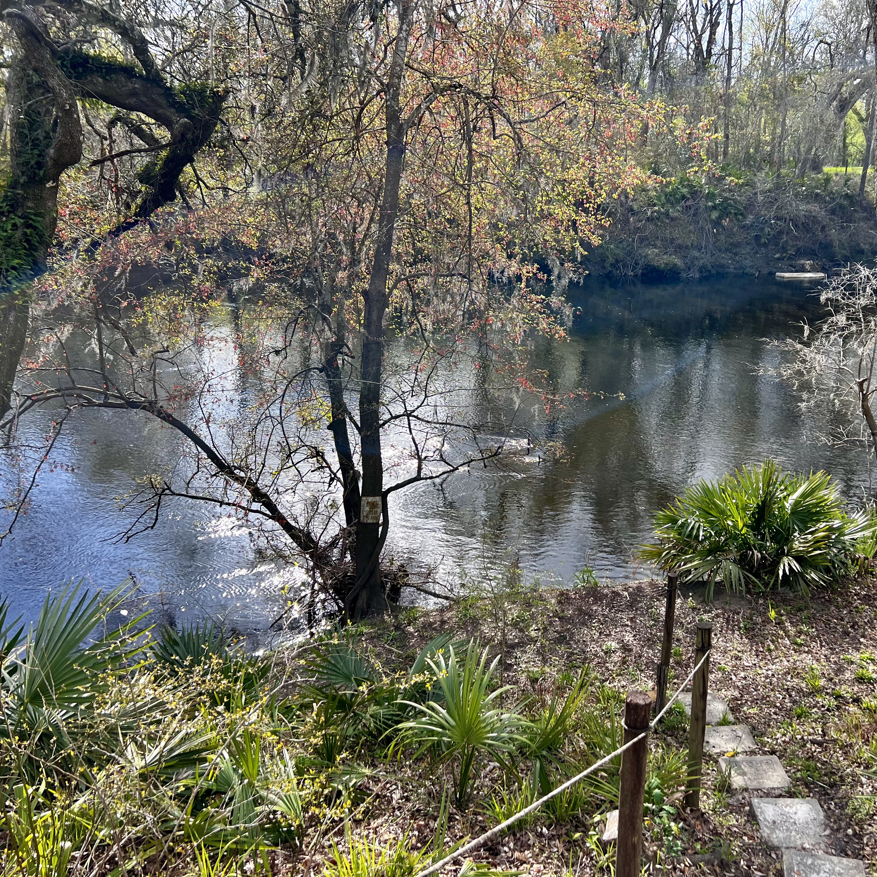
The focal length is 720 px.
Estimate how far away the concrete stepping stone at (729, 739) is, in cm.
485.2
